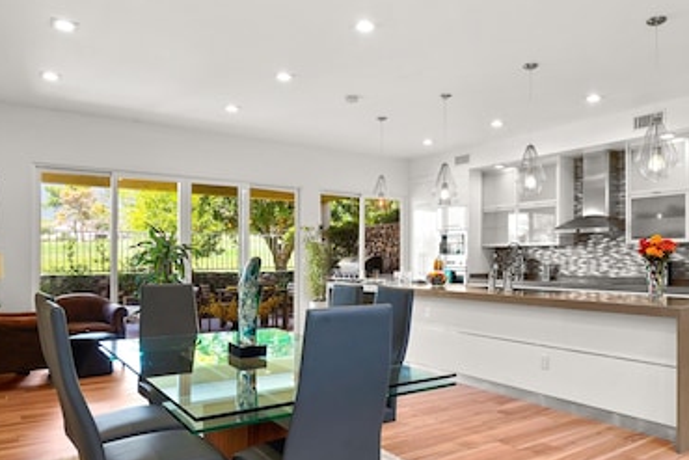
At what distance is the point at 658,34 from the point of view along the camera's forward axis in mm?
4062

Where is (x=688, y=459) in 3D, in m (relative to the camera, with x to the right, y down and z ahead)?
(2.01, 1.34, 3.09)

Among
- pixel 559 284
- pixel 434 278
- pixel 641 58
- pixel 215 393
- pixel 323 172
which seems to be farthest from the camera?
pixel 323 172

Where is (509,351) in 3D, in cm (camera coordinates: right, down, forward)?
(135, 99, 452)

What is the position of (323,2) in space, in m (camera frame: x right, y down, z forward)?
(-0.12, -1.45, 3.87)

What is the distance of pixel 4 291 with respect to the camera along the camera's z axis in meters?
6.52

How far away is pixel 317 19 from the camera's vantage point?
163 inches

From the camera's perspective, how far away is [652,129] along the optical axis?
3.71 m

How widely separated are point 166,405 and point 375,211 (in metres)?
7.12

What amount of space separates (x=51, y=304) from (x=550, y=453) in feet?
8.93

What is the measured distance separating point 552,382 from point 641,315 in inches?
37.5

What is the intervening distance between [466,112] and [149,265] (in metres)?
4.15

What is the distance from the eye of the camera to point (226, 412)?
1961 millimetres

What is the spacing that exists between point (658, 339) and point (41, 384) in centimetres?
517

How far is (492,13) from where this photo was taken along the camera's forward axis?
388 centimetres

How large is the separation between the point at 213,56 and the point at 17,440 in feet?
10.3

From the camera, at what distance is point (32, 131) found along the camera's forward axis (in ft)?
22.1

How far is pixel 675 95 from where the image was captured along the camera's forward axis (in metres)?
5.48

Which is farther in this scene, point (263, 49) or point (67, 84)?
point (67, 84)

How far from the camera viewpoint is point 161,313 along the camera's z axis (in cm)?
393

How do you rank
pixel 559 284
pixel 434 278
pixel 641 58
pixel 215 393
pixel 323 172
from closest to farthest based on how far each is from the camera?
1. pixel 215 393
2. pixel 641 58
3. pixel 434 278
4. pixel 559 284
5. pixel 323 172

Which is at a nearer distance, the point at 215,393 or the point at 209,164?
the point at 215,393

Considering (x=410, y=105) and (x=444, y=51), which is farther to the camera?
(x=410, y=105)
